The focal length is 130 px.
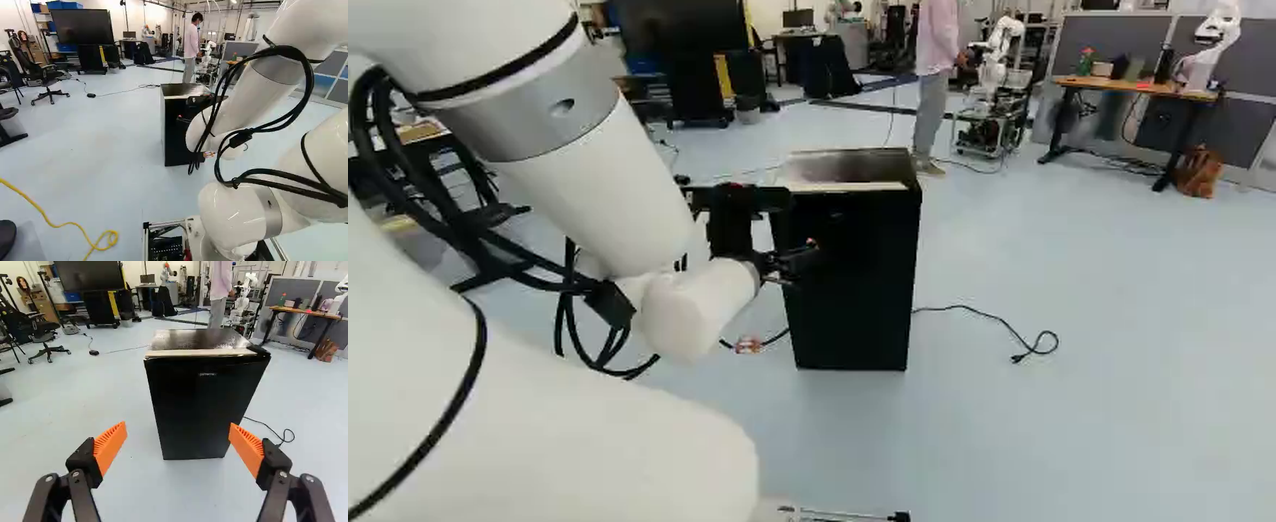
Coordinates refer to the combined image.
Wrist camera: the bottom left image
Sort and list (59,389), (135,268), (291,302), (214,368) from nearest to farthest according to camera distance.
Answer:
1. (214,368)
2. (59,389)
3. (291,302)
4. (135,268)

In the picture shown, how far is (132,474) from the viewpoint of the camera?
89.3cm

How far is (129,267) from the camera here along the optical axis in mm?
5300

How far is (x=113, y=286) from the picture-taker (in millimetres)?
3090

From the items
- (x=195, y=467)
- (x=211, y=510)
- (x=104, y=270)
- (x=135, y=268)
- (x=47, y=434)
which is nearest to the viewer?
(x=211, y=510)

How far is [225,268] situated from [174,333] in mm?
1980

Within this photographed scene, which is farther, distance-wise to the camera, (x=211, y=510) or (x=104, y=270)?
(x=104, y=270)

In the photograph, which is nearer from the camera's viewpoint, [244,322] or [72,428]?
[72,428]

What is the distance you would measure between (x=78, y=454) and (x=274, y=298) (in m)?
3.768

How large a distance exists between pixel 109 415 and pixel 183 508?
1.037 meters

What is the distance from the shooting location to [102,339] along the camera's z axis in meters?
3.263

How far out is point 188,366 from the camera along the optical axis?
484 millimetres

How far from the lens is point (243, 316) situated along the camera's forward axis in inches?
102.38

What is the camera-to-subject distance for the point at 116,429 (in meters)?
0.156

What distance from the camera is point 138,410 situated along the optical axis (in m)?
1.361

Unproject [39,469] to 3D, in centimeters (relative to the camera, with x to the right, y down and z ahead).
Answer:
(-101.3, 52.7, 89.9)

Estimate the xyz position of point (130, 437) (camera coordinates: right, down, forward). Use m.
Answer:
(-0.419, 0.349, 1.119)

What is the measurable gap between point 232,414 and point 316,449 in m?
1.000

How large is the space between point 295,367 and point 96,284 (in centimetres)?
462.1

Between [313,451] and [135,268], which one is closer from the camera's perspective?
[313,451]

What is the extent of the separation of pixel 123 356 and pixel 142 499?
2.319 m

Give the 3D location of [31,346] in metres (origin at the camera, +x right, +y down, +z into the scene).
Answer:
(-3.491, -1.189, 2.936)

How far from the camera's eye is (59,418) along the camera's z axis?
1.273m
